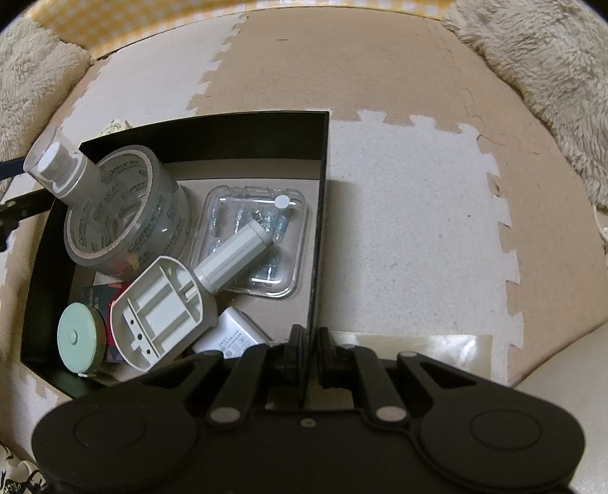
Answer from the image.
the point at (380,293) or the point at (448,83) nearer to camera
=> the point at (380,293)
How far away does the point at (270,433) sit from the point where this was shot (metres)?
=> 0.049 metres
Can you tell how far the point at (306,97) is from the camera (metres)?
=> 0.228 metres
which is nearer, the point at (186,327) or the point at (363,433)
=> the point at (363,433)
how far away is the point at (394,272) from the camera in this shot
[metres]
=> 0.175 metres
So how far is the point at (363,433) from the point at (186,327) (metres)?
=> 0.116 metres
